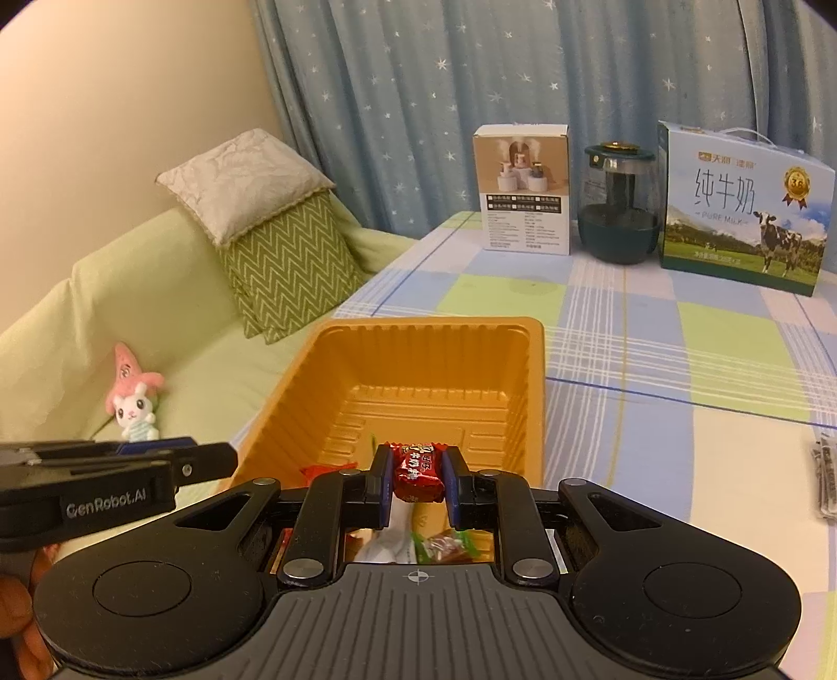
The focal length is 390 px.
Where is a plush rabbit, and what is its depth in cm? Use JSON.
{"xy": [136, 403], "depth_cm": 89.7}
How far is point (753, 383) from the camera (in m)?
0.286
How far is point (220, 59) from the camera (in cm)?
101.7
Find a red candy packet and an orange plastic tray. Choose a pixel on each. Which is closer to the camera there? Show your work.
Red candy packet: pixel (419, 471), depth ≈ 12.5 cm
Orange plastic tray: pixel (434, 356), depth ≈ 35.7 cm
Comparison: 12.5 < 35.7
Closer: red candy packet
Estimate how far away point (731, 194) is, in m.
0.354
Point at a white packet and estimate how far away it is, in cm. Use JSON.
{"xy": [390, 539], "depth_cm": 24.5}
